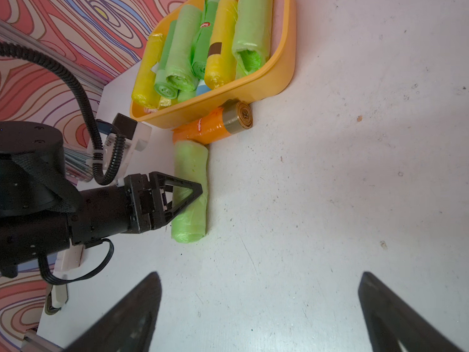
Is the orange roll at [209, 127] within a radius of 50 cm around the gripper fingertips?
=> Yep
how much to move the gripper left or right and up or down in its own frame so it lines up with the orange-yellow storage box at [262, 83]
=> Right by 0.1 cm; up by 5.0 cm
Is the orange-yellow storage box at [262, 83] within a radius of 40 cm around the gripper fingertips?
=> Yep
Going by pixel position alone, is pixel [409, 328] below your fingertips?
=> Yep
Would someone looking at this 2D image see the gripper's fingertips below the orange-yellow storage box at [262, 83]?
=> Yep
